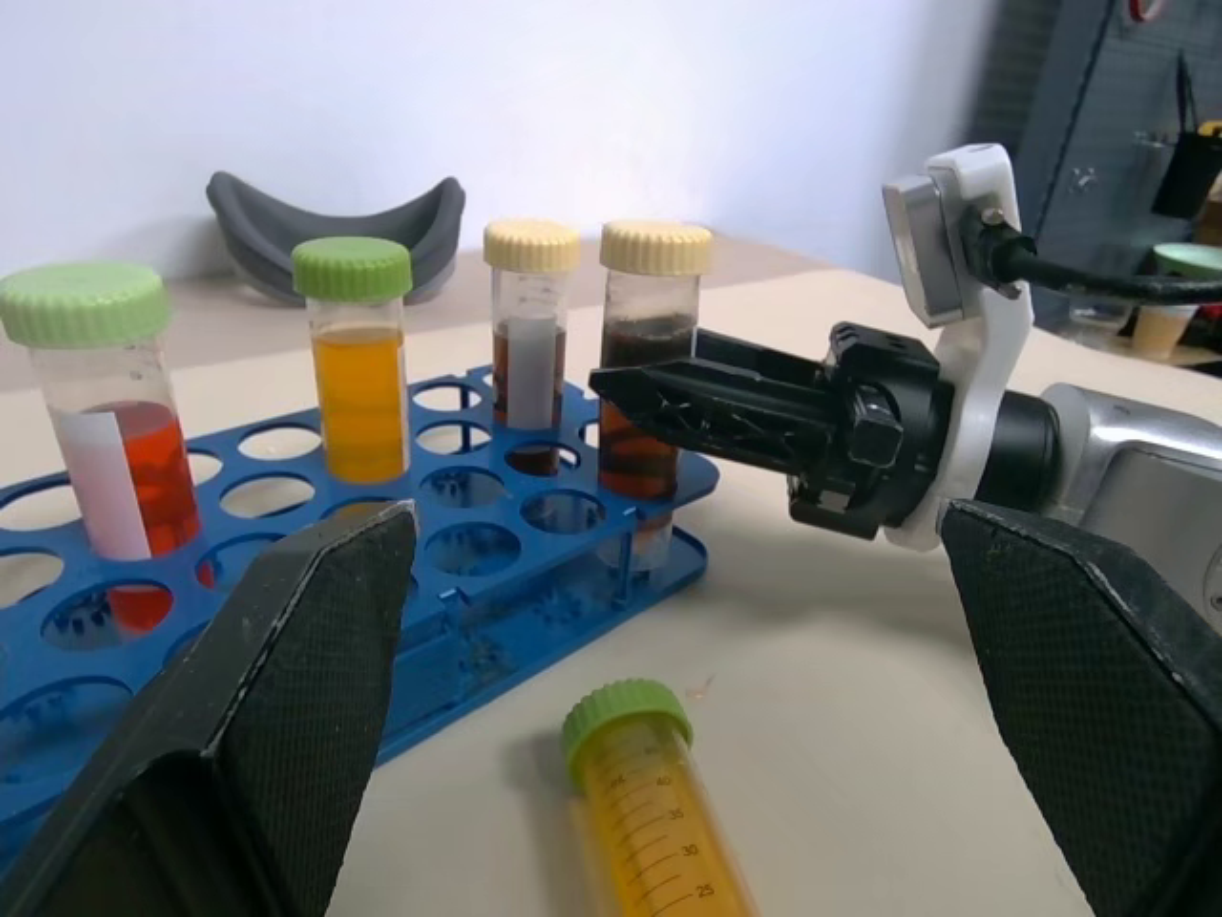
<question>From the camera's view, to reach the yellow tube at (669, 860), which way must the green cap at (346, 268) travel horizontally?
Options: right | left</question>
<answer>right</answer>
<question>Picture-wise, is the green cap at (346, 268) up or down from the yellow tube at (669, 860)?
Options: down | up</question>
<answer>up</answer>
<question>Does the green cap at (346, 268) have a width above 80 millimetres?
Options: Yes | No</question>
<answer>No</answer>
